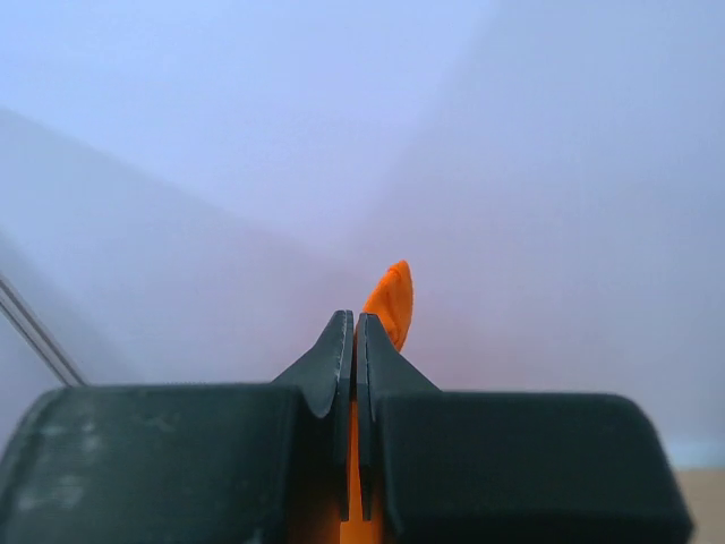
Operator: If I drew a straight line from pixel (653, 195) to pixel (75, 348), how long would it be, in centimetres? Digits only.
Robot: 96.6
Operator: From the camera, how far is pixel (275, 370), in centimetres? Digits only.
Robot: 73.8
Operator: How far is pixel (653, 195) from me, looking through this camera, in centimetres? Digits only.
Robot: 46.0
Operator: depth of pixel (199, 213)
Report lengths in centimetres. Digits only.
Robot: 61.2
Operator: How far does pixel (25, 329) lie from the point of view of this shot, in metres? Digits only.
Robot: 0.809
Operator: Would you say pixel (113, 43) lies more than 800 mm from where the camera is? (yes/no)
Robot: No
